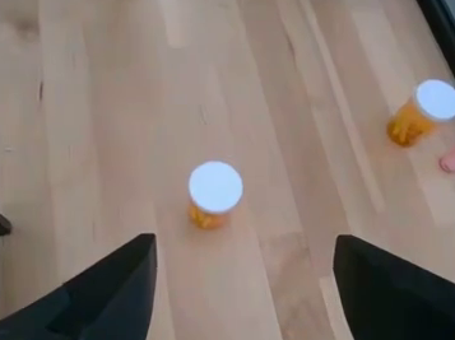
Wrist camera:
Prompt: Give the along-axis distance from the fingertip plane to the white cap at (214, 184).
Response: 230 mm forward.

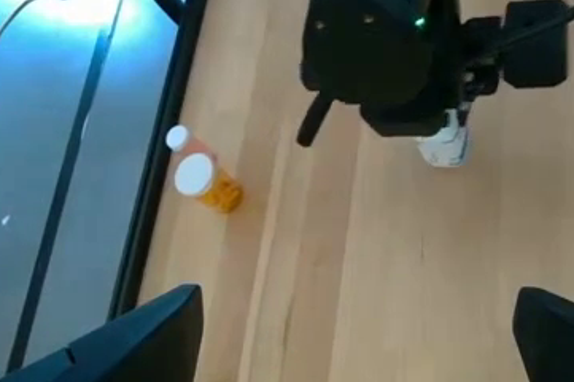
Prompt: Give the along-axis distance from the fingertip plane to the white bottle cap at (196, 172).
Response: 407 mm forward.

